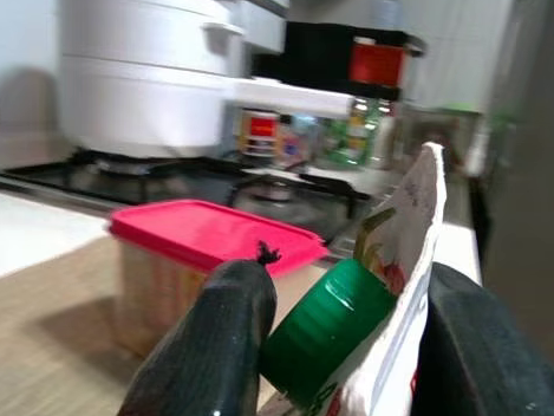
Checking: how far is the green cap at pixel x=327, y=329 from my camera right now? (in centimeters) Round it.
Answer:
approximately 8 cm
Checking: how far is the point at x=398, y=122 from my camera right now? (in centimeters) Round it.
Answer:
approximately 91 cm
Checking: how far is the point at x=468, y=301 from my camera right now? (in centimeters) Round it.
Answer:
approximately 7 cm
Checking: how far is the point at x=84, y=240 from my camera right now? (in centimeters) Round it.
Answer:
approximately 39 cm
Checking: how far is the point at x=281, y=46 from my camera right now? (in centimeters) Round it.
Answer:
approximately 104 cm
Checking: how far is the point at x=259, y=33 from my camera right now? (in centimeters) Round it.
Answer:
approximately 94 cm
